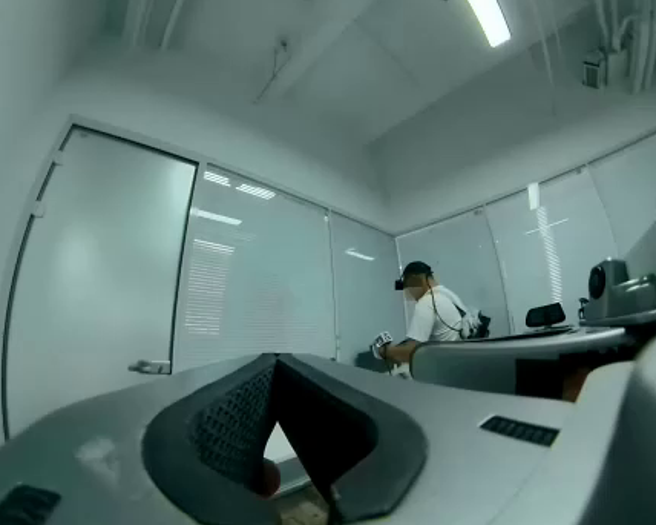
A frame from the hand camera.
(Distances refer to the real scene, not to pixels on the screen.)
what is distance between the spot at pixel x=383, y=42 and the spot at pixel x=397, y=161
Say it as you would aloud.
five feet
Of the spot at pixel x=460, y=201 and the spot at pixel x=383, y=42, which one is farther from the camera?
the spot at pixel x=460, y=201
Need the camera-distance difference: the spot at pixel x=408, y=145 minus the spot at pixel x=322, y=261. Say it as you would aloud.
three feet
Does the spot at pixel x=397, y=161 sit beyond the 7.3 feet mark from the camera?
yes
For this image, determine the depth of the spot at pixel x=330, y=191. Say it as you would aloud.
eight feet
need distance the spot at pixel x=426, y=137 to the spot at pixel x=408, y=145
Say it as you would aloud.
one foot
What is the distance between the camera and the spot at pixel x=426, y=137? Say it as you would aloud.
nine feet
